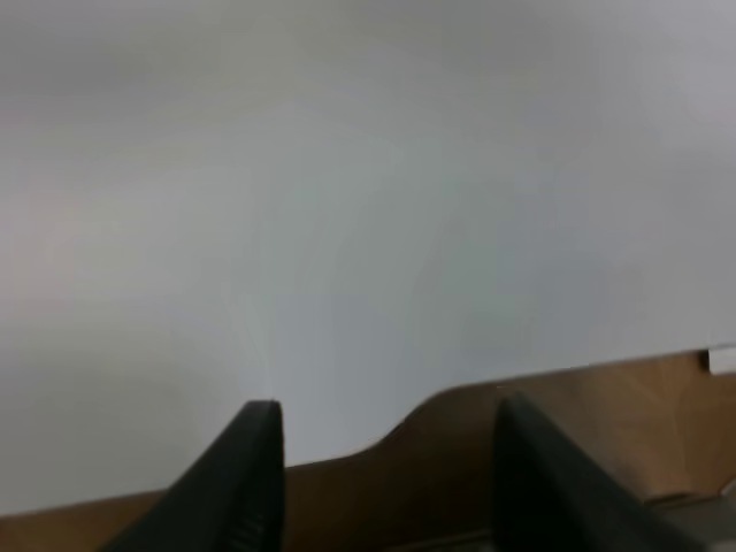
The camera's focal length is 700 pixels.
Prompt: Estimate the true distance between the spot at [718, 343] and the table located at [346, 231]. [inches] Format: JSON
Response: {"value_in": 8}

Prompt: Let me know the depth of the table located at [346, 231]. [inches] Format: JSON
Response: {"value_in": 13}

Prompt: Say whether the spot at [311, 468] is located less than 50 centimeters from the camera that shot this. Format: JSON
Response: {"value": true}

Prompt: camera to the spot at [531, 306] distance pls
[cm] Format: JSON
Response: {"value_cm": 34}

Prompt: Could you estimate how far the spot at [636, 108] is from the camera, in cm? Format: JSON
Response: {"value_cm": 39}

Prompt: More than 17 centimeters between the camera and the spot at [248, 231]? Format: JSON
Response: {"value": true}

